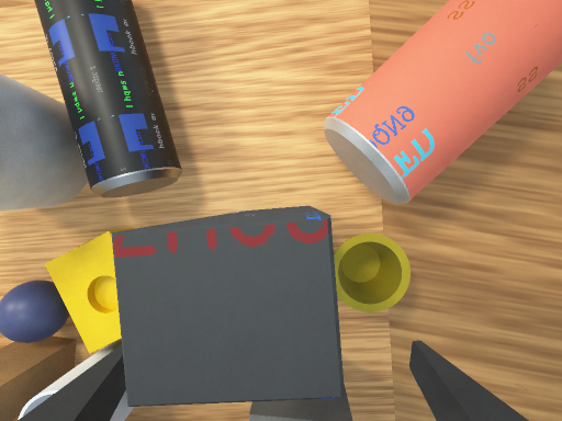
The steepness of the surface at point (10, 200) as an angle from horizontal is 87 degrees.
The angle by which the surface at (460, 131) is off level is 37 degrees.
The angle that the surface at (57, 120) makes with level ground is 87 degrees.
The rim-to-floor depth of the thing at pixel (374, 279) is 1 inch.
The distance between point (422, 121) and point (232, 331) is 5 inches.
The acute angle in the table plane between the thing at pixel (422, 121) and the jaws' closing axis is 44 degrees.
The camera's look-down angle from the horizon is 86 degrees.
